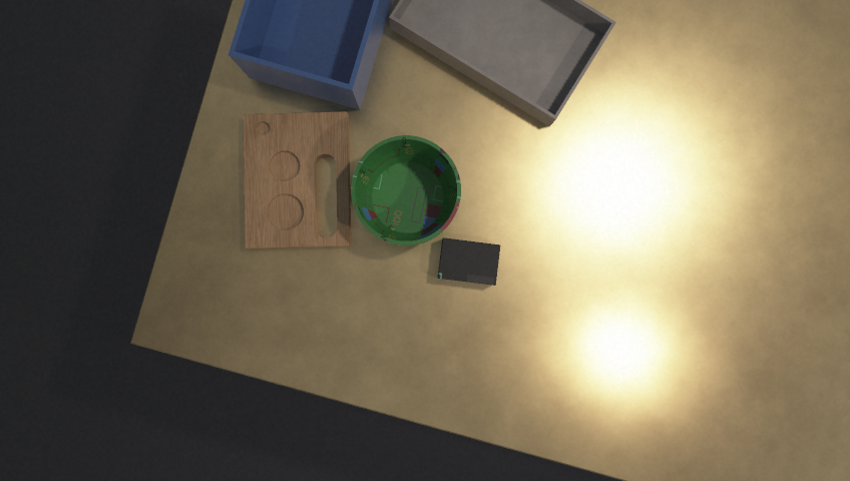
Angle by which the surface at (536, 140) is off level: 0 deg
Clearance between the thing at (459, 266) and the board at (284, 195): 118 millimeters
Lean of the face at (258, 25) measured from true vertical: 0 deg
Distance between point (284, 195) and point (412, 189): 168 millimeters
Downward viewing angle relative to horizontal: 87 deg
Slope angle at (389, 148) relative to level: 85 deg
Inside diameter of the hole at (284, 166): 40 millimeters
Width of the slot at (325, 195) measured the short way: 28 millimeters
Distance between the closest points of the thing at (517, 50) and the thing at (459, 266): 174 millimeters
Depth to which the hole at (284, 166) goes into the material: 6 millimeters
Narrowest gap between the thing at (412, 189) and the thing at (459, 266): 8 millimeters
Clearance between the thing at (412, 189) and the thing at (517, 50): 116 millimeters
